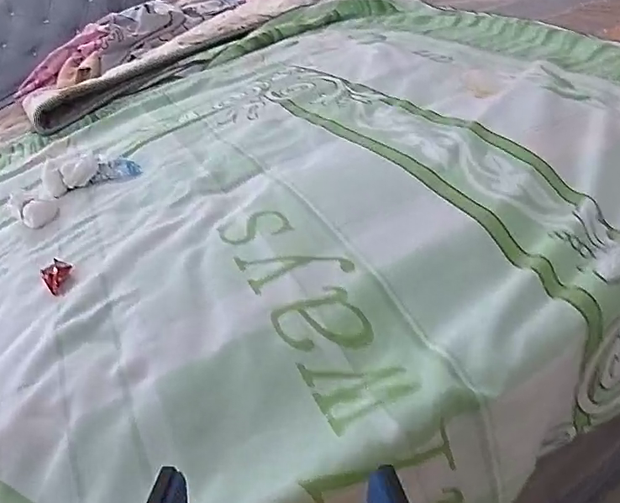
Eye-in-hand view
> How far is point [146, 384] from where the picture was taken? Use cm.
About 29.7 centimeters from the camera.
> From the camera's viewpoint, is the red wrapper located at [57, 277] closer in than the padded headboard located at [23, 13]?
yep
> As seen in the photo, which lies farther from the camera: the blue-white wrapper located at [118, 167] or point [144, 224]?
The blue-white wrapper located at [118, 167] is more distant.
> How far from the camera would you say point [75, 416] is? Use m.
Roughly 0.286 meters.
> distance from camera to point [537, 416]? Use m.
Approximately 0.261 meters.
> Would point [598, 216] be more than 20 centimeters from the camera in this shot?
yep
